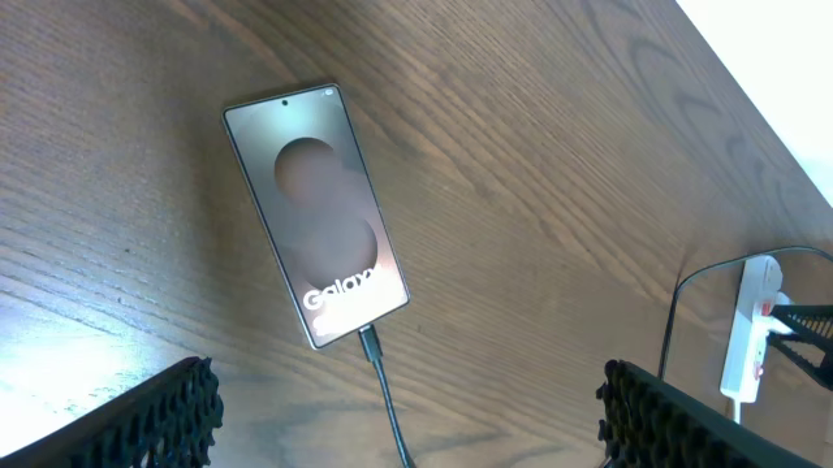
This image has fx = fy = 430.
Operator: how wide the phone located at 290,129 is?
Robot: roughly 7.5 centimetres
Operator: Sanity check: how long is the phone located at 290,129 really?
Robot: Approximately 16.0 centimetres.
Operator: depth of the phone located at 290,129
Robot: Looks like 26.6 centimetres.
